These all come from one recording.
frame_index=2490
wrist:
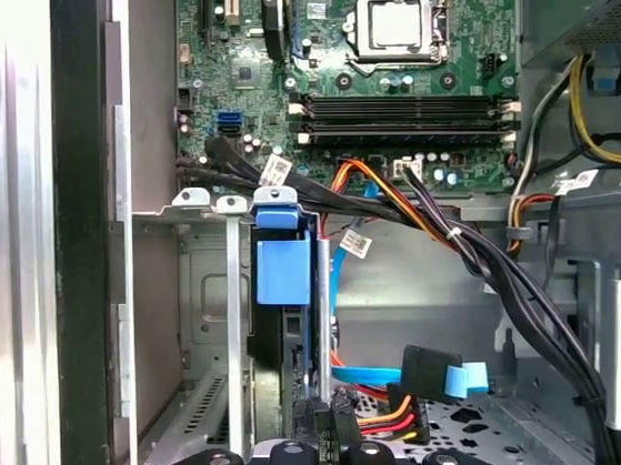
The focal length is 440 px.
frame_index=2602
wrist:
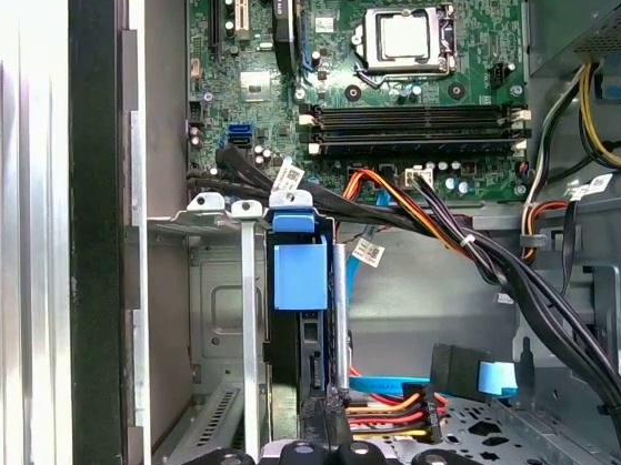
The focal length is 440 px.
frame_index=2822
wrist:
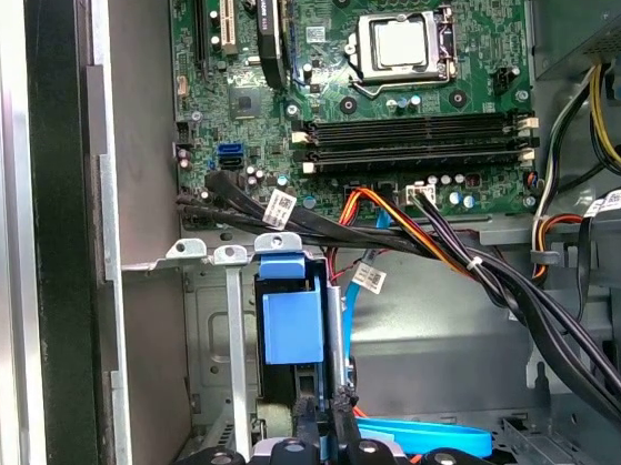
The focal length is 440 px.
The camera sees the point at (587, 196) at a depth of 12 inches.
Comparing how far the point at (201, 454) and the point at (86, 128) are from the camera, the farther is the point at (86, 128).
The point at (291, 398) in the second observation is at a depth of 7 inches.
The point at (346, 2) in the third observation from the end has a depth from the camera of 13 inches.
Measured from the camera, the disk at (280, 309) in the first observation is 7 inches away.
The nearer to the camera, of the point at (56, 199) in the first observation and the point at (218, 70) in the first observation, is the point at (56, 199) in the first observation.
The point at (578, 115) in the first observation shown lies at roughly 12 inches from the camera.
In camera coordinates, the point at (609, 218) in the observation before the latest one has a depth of 9 inches.
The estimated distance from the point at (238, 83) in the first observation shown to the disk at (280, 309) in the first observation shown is 8 inches.
